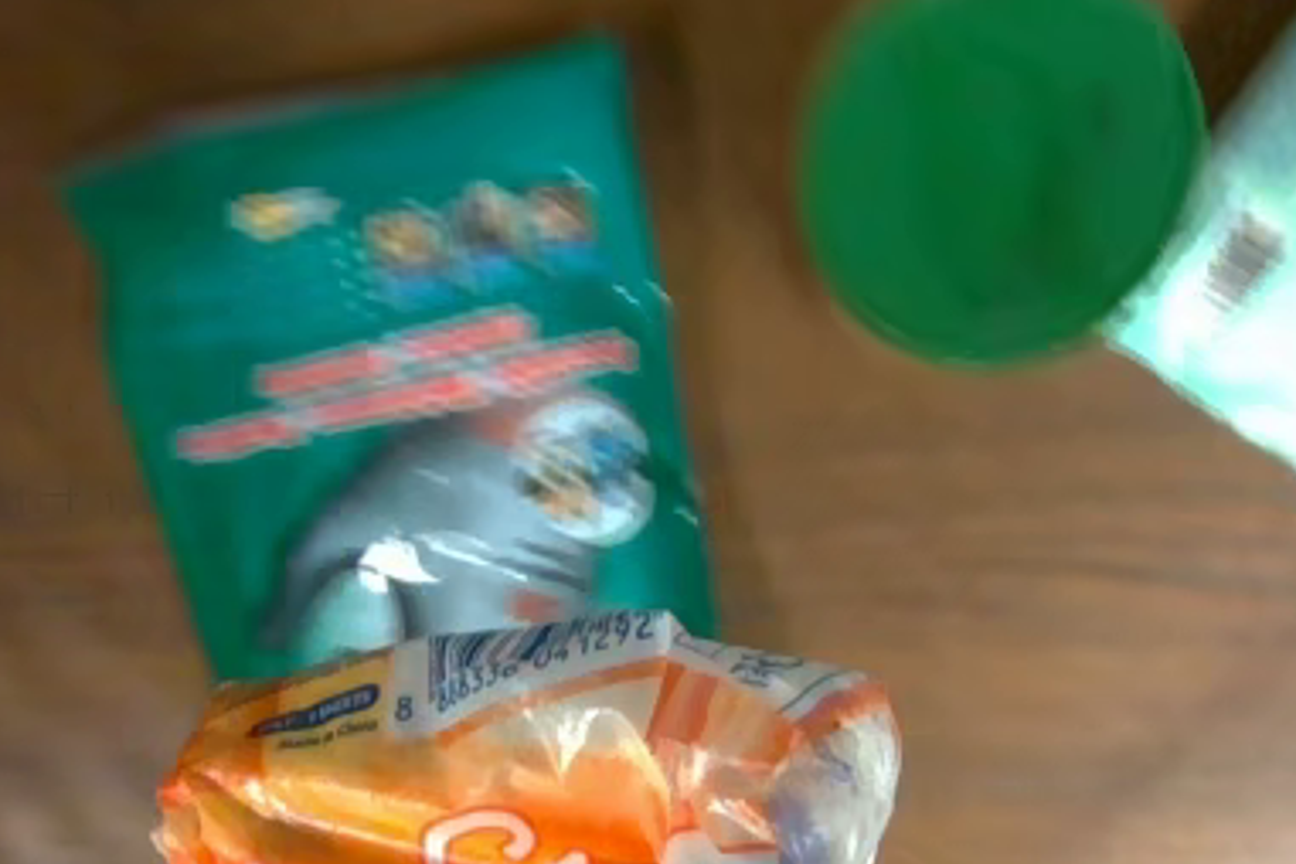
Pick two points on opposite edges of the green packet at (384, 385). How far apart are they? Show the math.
True size ≈ 13.5 cm
Edges: (132, 433), (667, 332)
Size in the image = √((667 - 132)² + (433 - 332)²) = 544 px
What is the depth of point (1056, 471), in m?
0.273
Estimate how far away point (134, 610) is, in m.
0.290
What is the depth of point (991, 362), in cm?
18.9
